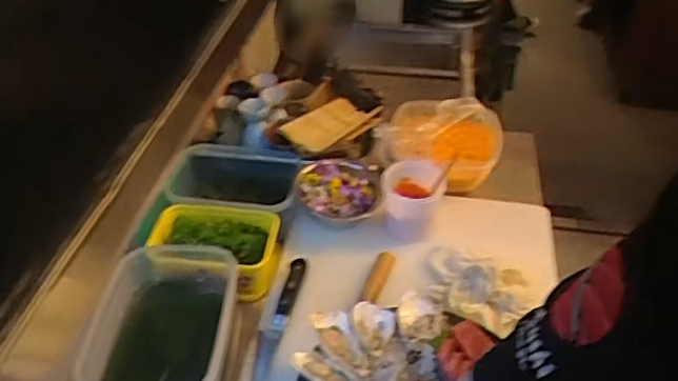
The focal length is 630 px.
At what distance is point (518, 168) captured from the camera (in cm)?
119.0

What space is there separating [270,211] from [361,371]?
30.3 cm

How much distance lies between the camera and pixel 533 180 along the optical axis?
1212mm

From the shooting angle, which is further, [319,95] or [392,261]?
[319,95]

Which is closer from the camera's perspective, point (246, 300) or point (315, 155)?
point (246, 300)

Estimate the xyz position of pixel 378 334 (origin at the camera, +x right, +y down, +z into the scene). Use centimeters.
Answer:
(4.6, 16.7, 72.7)

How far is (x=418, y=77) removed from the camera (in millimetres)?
1508

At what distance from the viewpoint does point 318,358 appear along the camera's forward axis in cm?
70.9

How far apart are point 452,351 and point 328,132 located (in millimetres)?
451

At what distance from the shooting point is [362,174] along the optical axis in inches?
38.22

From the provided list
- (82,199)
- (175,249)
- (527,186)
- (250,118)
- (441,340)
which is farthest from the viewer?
(527,186)

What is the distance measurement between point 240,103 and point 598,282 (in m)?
0.762

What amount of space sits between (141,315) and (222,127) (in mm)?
323

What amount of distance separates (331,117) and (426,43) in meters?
0.793

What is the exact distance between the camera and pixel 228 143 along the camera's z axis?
1003mm

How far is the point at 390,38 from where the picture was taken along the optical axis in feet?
5.624

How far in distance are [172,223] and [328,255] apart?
0.231 metres

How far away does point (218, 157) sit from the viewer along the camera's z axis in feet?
3.291

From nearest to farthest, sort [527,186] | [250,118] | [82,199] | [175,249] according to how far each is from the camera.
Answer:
[82,199] < [175,249] < [250,118] < [527,186]

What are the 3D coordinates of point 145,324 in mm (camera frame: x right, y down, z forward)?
(-255, 177, 826)

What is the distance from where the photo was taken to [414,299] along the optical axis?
2.485 ft

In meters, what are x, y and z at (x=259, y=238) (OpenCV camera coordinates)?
(-0.113, 0.068, 0.893)
